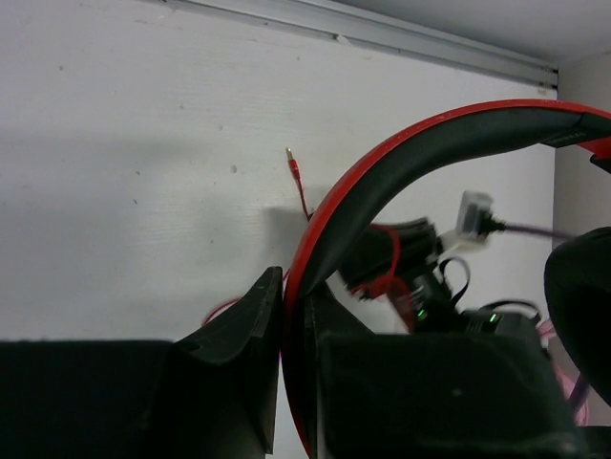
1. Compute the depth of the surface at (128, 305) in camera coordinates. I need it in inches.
14.5
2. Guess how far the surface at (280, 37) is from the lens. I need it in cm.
42.7
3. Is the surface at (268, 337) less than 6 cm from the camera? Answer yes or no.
No.
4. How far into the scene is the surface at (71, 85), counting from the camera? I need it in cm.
33.4
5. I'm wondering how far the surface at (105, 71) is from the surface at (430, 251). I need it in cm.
35.1
